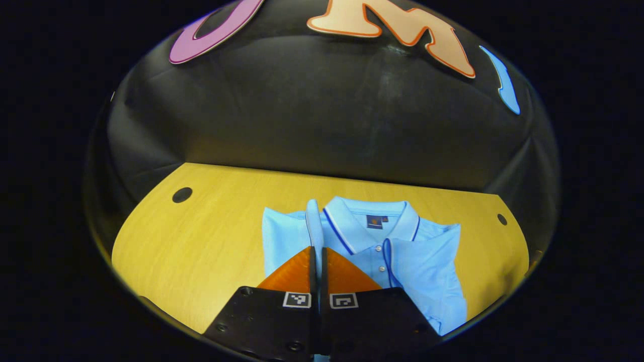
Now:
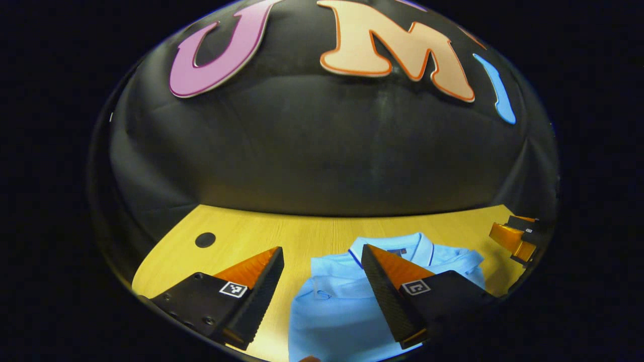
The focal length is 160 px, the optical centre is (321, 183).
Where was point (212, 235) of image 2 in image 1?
[189, 190]
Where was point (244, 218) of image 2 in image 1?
[226, 175]
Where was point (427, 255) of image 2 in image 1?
[411, 228]
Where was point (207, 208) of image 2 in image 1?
[190, 166]
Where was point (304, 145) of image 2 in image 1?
[286, 96]
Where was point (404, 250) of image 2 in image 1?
[386, 218]
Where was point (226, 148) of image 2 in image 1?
[213, 102]
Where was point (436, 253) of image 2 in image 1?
[422, 227]
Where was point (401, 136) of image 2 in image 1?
[390, 93]
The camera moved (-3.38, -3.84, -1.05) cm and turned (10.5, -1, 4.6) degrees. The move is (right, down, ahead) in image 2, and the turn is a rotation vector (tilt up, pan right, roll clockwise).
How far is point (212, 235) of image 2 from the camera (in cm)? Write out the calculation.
Same point in image 1: (189, 190)
Lens distortion: too large to triangulate
Depth: about 27.5 cm
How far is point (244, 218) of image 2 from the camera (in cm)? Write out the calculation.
Same point in image 1: (226, 175)
Lens distortion: too large to triangulate
Depth: about 33.4 cm
